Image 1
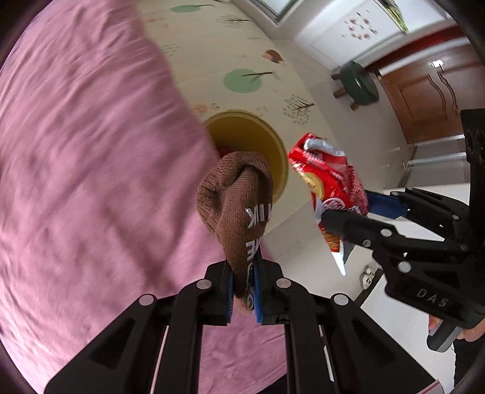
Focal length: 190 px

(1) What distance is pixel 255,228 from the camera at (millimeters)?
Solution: roughly 97 mm
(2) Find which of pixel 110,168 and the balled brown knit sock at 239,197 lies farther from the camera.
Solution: pixel 110,168
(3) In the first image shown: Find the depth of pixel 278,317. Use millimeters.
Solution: roughly 66 mm
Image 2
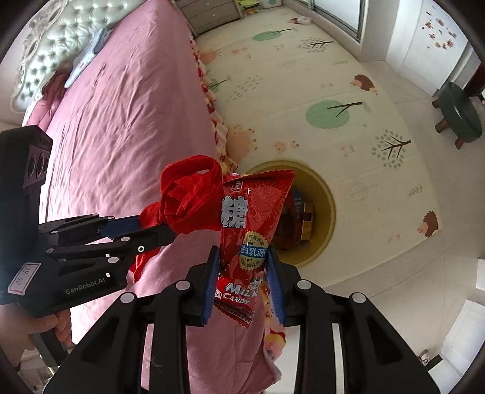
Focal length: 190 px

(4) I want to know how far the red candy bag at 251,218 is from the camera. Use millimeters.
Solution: roughly 115 mm
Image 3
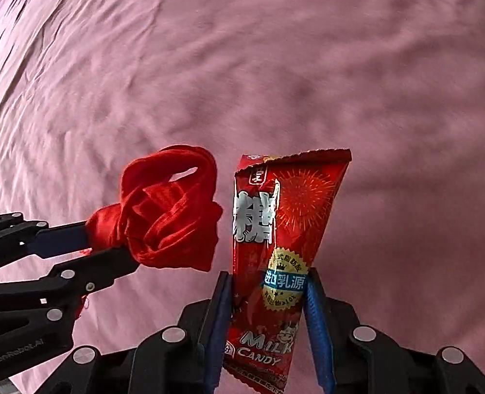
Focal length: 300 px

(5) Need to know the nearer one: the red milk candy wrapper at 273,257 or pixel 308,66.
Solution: the red milk candy wrapper at 273,257
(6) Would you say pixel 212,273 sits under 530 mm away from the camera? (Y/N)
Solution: Y
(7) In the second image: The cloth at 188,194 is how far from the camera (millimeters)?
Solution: roughly 126 mm
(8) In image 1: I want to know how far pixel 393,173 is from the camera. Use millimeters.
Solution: roughly 1318 mm
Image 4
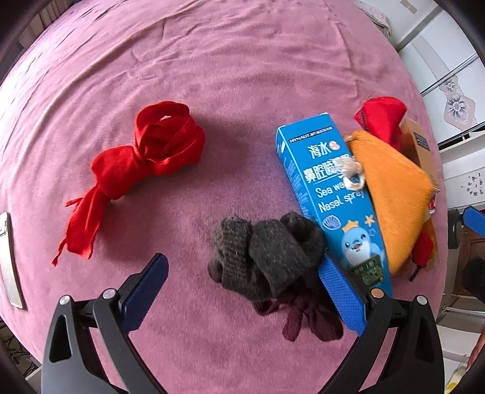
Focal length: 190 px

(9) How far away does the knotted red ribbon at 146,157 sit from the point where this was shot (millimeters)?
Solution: roughly 119 mm
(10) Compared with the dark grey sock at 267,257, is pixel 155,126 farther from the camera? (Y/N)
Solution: Y
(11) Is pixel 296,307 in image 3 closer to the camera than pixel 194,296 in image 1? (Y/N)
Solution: N
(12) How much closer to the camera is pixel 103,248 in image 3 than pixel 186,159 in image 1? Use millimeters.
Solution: 24 mm
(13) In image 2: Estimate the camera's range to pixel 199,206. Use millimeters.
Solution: roughly 121 mm
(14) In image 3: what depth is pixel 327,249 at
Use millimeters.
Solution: roughly 193 mm
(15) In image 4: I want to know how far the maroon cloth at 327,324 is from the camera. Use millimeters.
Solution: roughly 113 mm
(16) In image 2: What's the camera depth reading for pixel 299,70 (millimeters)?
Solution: roughly 760 mm
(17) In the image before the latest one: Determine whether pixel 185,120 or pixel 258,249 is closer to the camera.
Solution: pixel 258,249
